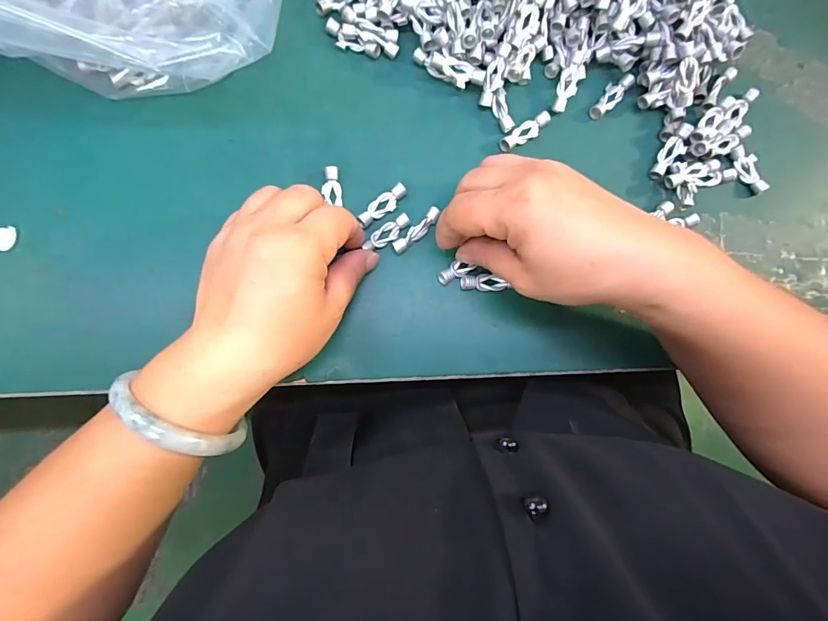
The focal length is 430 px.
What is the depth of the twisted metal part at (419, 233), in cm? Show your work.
Edges: (395, 251), (439, 210)
True size ~ 3.9 cm
Apparent size = sqrt((439 - 395)**2 + (251 - 210)**2) = 60 px
Depth = focal length * true size / apparent size = 430 * 3.9 / 60 = 27.9 cm
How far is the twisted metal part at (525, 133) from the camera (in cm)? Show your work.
Edges: (499, 147), (551, 117)
True size ~ 4.0 cm
Apparent size = sqrt((551 - 499)**2 + (147 - 117)**2) = 60 px
Depth = focal length * true size / apparent size = 430 * 4.0 / 60 = 28.7 cm
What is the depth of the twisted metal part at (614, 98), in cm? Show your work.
Edges: (629, 73), (593, 119)
True size ~ 4.0 cm
Apparent size = sqrt((629 - 593)**2 + (119 - 73)**2) = 58 px
Depth = focal length * true size / apparent size = 430 * 4.0 / 58 = 29.7 cm
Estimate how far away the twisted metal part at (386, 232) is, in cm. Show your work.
Edges: (363, 248), (409, 220)
True size ~ 3.5 cm
Apparent size = sqrt((409 - 363)**2 + (248 - 220)**2) = 54 px
Depth = focal length * true size / apparent size = 430 * 3.5 / 54 = 27.9 cm
